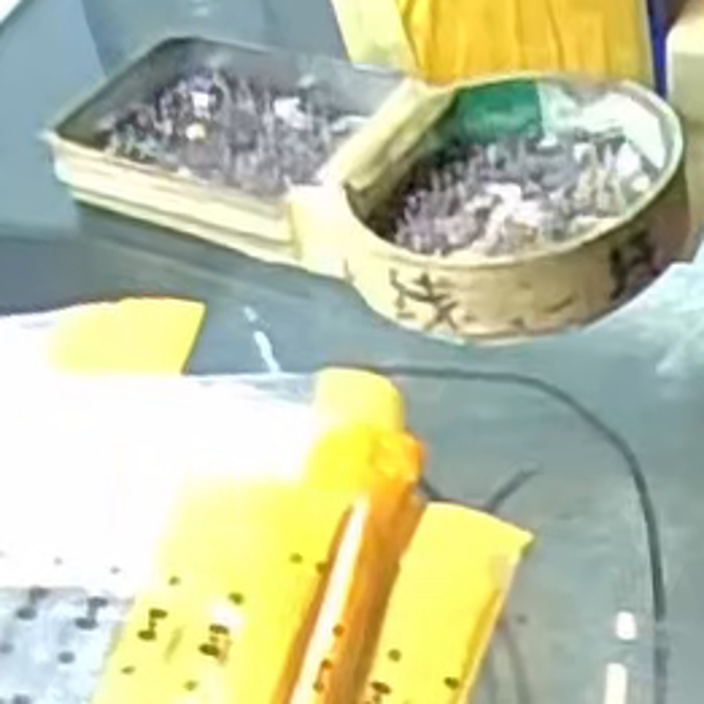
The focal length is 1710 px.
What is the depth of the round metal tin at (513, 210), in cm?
41.1
